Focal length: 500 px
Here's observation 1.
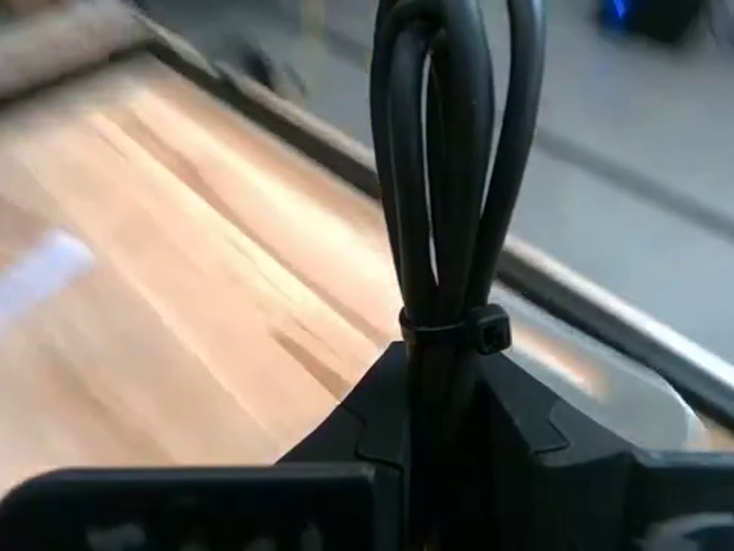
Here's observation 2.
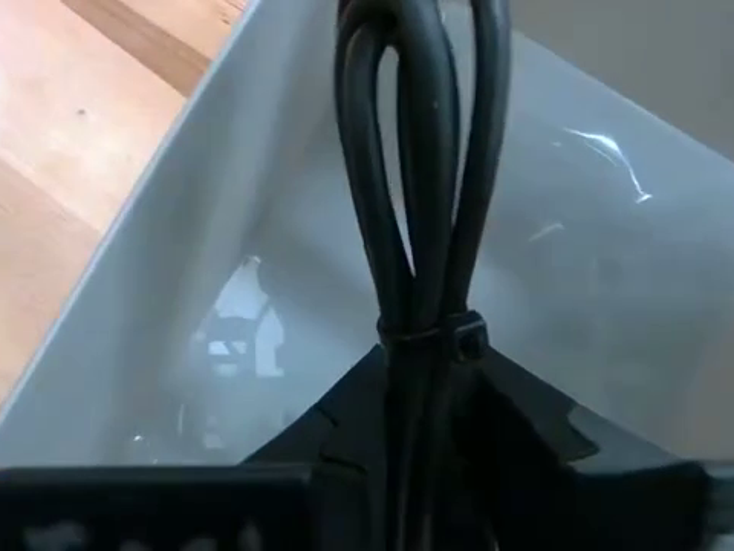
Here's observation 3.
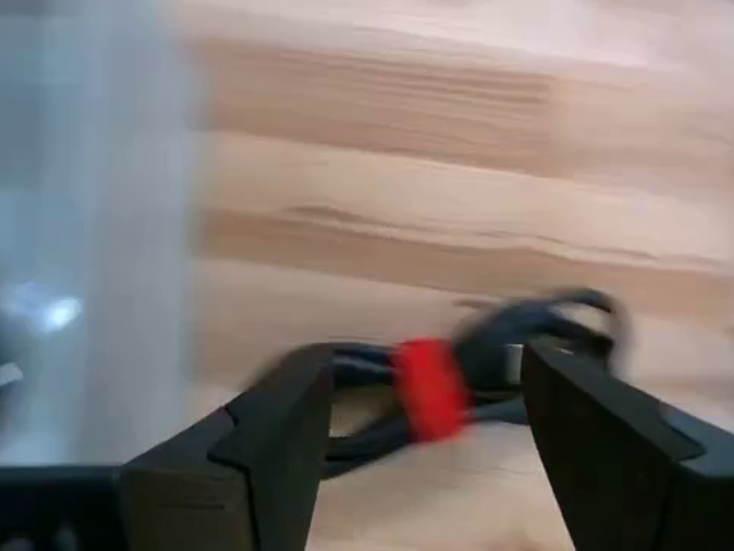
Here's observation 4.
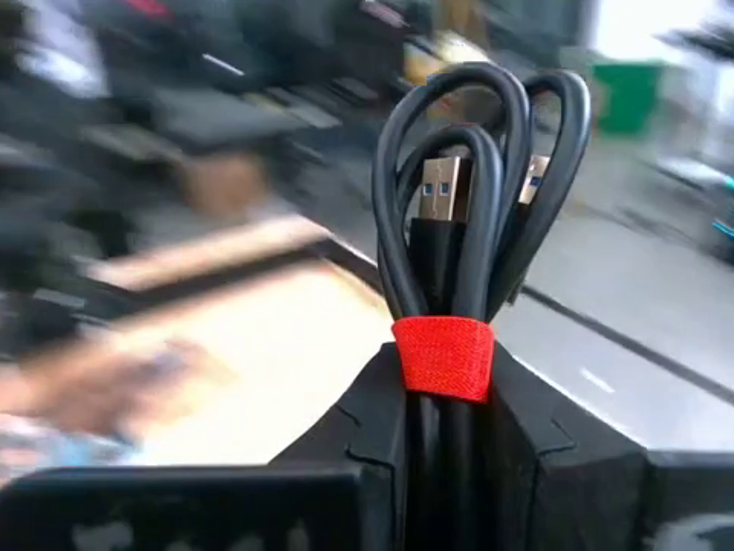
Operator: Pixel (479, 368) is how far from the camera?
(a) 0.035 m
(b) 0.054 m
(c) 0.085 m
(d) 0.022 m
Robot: (c)
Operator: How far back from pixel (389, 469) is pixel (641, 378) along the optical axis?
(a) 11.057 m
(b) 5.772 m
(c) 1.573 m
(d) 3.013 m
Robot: (c)
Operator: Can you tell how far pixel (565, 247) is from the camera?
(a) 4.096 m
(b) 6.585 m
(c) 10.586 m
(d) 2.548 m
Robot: (d)
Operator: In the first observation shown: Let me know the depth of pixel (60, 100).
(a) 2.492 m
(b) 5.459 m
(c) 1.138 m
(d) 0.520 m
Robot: (d)
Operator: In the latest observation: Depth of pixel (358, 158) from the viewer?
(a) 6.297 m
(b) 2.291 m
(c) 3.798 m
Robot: (c)
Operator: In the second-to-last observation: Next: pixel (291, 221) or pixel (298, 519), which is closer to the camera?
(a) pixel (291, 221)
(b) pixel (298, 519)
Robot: (b)
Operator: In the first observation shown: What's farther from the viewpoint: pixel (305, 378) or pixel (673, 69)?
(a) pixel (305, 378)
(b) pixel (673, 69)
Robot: (b)
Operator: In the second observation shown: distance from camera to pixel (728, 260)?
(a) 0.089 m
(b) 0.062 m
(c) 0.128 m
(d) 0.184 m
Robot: (c)
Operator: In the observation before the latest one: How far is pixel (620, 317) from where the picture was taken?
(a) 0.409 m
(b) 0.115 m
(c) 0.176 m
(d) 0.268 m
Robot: (c)
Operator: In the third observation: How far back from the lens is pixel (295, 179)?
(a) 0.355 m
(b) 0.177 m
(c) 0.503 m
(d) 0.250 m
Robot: (b)
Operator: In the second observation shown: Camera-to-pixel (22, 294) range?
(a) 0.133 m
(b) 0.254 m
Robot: (a)
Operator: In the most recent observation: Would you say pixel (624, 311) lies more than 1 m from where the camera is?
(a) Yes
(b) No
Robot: (a)
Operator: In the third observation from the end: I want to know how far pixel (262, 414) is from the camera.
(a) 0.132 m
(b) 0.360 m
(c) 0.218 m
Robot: (a)
